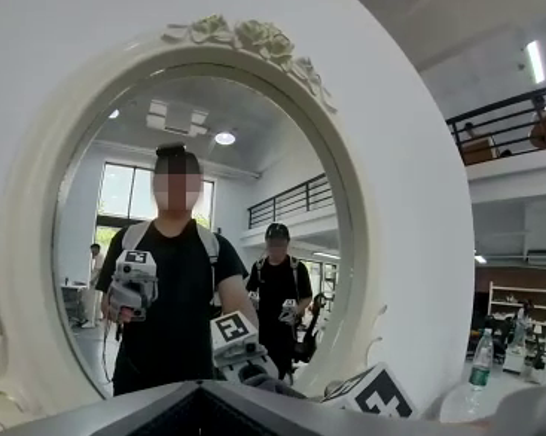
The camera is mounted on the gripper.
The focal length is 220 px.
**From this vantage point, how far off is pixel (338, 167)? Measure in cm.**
43.6 cm

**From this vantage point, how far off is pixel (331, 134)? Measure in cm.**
42.0 cm

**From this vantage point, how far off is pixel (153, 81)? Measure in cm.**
27.7 cm

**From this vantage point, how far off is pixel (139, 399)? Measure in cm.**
6.0 cm

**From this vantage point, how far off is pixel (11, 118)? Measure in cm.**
13.0 cm

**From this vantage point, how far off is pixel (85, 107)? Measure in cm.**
17.9 cm

